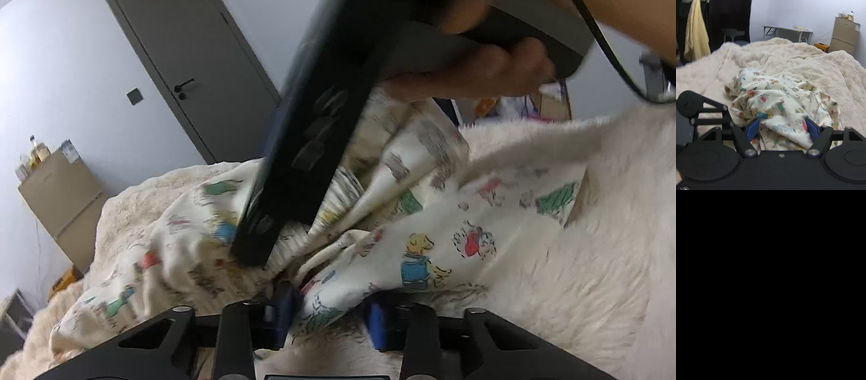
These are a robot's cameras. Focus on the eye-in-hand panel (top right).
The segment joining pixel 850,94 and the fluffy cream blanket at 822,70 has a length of 181 mm.
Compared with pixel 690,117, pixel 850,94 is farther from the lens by 217 mm.
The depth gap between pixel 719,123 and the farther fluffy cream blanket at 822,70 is 317 mm.
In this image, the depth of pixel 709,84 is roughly 546 mm.
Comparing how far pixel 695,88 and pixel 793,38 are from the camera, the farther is pixel 793,38.
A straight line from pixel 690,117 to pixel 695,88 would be 482 mm long.
